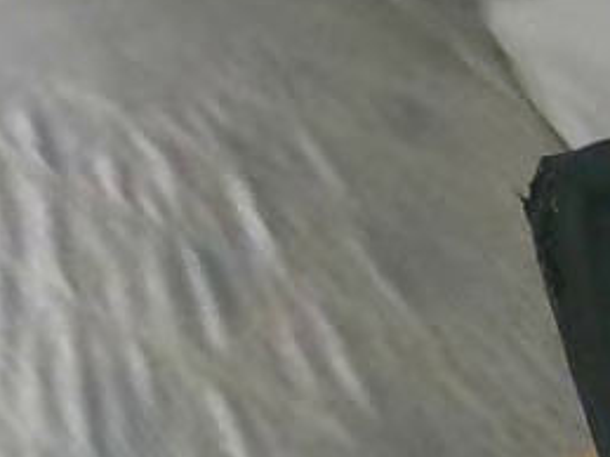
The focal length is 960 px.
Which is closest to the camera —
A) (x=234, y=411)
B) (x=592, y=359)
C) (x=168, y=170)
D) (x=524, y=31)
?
(x=592, y=359)

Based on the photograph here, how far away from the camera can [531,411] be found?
1.982 ft

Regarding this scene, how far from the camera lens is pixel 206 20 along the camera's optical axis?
3.061ft

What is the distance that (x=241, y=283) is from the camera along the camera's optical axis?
0.647 metres

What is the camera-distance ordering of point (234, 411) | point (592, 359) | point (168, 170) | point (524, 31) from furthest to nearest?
1. point (524, 31)
2. point (168, 170)
3. point (234, 411)
4. point (592, 359)

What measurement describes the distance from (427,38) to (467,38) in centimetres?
4.1

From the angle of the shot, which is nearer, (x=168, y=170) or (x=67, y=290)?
(x=67, y=290)

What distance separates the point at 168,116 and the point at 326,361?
28.3 cm

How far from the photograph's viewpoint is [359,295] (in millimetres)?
657

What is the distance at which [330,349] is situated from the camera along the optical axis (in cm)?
61.4

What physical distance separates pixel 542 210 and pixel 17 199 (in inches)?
24.35

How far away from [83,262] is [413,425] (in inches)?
9.15

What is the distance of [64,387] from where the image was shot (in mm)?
555

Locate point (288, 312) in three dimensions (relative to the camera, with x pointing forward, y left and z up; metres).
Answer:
(0.634, 0.012, -0.053)

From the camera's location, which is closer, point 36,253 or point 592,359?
point 592,359

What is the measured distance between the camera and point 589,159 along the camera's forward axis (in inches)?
3.93

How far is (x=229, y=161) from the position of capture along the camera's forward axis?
29.67 inches

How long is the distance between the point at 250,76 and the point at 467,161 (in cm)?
20.1

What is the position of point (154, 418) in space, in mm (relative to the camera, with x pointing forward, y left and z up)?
(550, 86, -106)

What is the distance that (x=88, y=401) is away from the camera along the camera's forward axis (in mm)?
550

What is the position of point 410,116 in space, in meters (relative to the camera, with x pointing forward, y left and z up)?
(0.848, -0.088, 0.097)

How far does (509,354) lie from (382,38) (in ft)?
1.347

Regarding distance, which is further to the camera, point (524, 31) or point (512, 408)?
point (524, 31)
